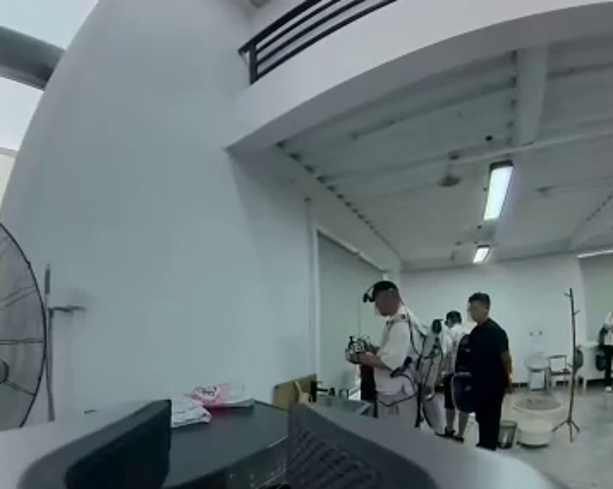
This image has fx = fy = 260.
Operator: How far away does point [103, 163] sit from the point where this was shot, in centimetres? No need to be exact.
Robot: About 97 centimetres.
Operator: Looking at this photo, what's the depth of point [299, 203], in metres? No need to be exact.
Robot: 2.51 metres, roughly.
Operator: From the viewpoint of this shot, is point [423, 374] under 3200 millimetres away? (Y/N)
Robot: Y.
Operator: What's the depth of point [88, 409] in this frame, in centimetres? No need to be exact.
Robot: Somewhere near 67 centimetres.
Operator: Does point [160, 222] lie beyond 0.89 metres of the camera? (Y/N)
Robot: Y.
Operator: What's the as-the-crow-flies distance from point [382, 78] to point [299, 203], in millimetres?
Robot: About 1370 millimetres, straight-line.
